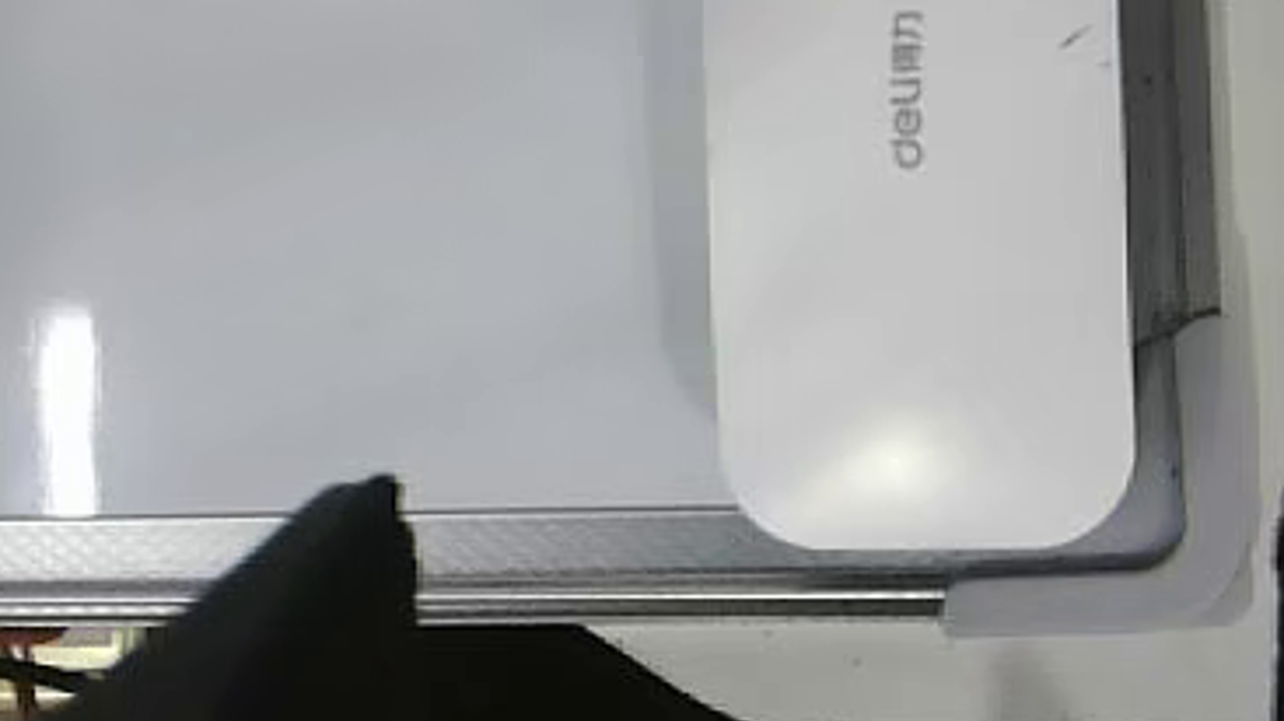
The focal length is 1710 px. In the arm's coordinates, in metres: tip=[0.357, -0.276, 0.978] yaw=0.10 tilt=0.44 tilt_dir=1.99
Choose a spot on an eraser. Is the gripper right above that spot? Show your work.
Eraser: at (925, 208)
Spot straight below the gripper: (946, 398)
Offset right in the picture ≈ -0.002 m
Offset up in the picture ≈ 0.027 m
Picture right, in the arm's axes = (cos(yaw), sin(yaw)) = (cos(0.10), sin(0.10)) = (0.995, 0.100)
Picture up, in the arm's axes = (-sin(yaw), cos(yaw)) = (-0.100, 0.995)
Move = offset right · picture right + offset up · picture up = -0.002 · (0.995, 0.100) + 0.027 · (-0.100, 0.995) = (-0.005, 0.027) m
Target = tip + move = (0.357, -0.276) + (-0.005, 0.027) = (0.352, -0.249) m
Distance to move = √((-0.005)² + 0.027²) = 0.027 m
Lined up (within 0.02 m)? 0.027 ≥ 0.02, so no
